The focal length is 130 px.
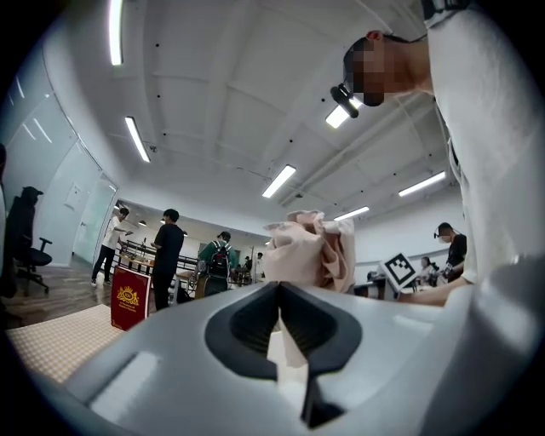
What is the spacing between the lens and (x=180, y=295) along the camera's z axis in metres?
1.950

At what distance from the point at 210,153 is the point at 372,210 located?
5.517 meters

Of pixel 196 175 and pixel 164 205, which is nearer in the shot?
pixel 164 205

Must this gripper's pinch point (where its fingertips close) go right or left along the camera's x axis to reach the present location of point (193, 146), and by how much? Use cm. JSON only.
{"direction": "left", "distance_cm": 211.8}

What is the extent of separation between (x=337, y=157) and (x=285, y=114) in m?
1.384

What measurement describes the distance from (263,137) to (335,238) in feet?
9.901

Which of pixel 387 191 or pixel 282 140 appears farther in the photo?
pixel 387 191

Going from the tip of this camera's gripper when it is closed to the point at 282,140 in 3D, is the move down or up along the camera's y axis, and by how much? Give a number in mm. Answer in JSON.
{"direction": "up", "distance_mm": 1714}

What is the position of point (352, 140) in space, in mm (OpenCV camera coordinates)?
(1581, -1577, 2129)

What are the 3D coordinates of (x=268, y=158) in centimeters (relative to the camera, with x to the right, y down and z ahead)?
(-15.3, -145.7, 299.1)

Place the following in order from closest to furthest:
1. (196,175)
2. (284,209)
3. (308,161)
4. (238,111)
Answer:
(238,111) → (308,161) → (196,175) → (284,209)

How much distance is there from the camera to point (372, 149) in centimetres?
213.7

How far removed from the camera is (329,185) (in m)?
3.421

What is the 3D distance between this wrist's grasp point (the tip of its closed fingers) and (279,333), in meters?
0.789

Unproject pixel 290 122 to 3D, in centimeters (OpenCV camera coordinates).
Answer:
(30.2, -181.8, 209.5)

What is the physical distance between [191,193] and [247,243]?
117.06 inches

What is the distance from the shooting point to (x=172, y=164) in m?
3.294

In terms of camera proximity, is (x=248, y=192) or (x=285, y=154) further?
(x=248, y=192)

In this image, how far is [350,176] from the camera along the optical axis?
9.738 feet

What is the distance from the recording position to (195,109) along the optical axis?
1.882m

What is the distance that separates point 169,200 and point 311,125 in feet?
13.455

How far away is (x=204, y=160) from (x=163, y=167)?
1.580m

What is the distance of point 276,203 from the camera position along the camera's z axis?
4591 mm

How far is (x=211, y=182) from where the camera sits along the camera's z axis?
378.3 centimetres

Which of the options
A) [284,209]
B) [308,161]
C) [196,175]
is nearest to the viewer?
[308,161]

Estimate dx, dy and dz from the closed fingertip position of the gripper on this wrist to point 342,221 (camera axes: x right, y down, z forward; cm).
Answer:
(9.0, -4.7, 6.3)

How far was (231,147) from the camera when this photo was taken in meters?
2.826
